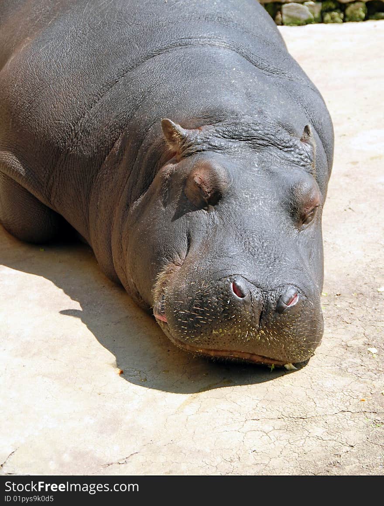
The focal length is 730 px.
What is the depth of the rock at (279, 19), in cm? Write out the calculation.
Edge pixels: (278, 10), (280, 25)
True size ≈ 28.3 cm
Size in pixels = √((280 − 278)² + (25 − 10)²) = 15 px
Distance = focal length × true size ÷ size in pixels = 730 × 28.3 ÷ 15 = 1377.3 cm
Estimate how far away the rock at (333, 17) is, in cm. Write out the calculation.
Edge pixels: (322, 17), (343, 16)
True size ≈ 39.1 cm
Size in pixels = √((343 − 322)² + (17 − 16)²) = 21 px
Distance = focal length × true size ÷ size in pixels = 730 × 39.1 ÷ 21 = 1359.2 cm
